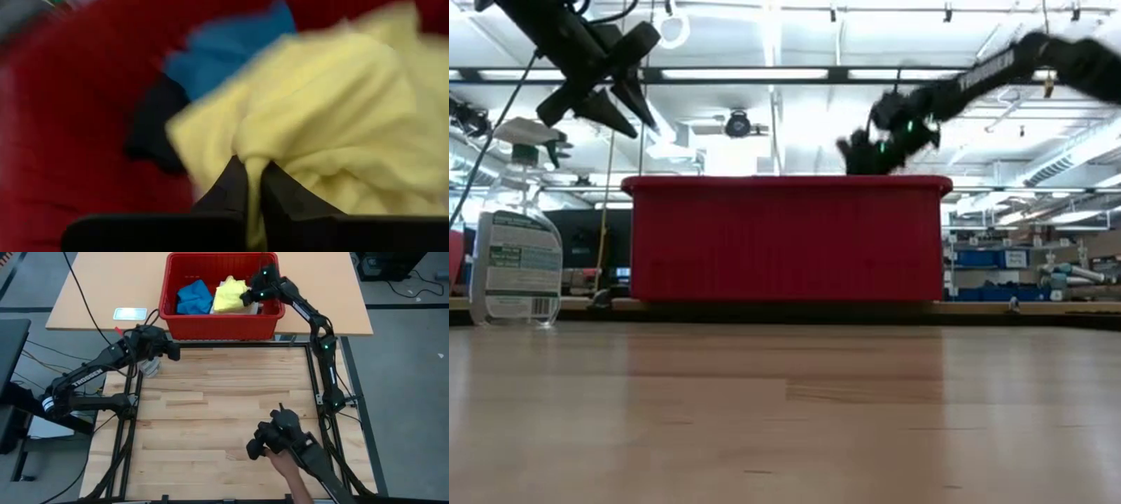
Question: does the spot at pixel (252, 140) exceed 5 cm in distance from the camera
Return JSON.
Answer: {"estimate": true}

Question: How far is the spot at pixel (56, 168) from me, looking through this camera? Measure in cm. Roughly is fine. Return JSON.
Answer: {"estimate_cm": 20}

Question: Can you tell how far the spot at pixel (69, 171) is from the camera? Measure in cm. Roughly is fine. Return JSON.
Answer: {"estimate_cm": 21}

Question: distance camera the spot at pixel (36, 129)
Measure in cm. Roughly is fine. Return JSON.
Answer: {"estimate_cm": 22}

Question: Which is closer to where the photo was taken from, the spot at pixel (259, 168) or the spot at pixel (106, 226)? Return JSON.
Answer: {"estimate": "spot at pixel (106, 226)"}

